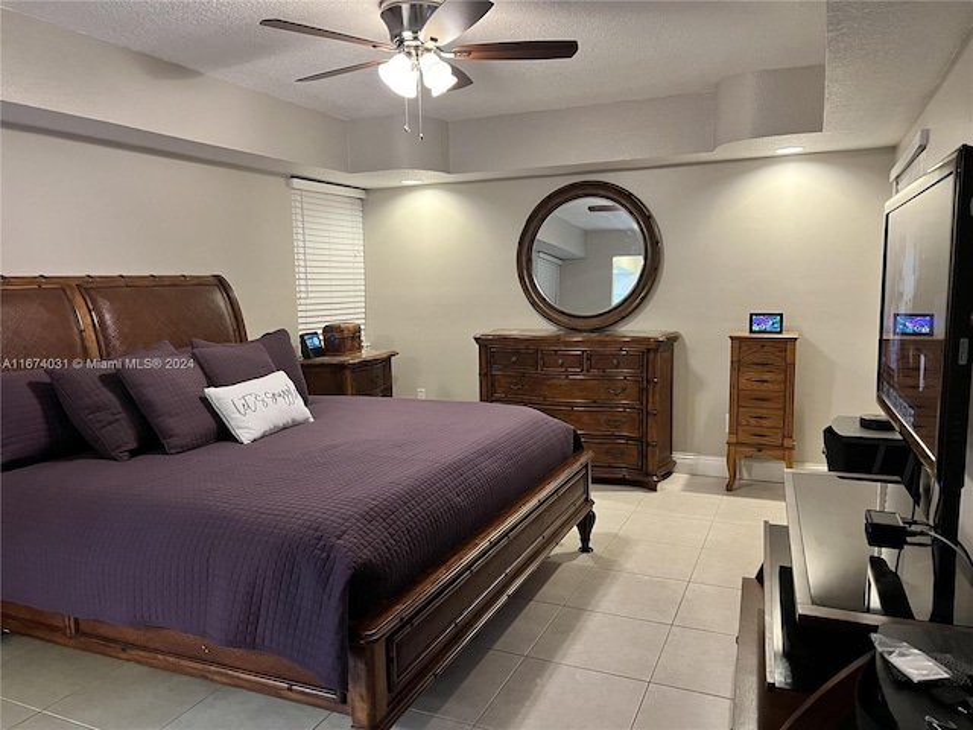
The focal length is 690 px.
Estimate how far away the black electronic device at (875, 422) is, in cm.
317.8
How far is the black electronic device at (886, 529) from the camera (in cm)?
178.4
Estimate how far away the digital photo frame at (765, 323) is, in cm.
461.7
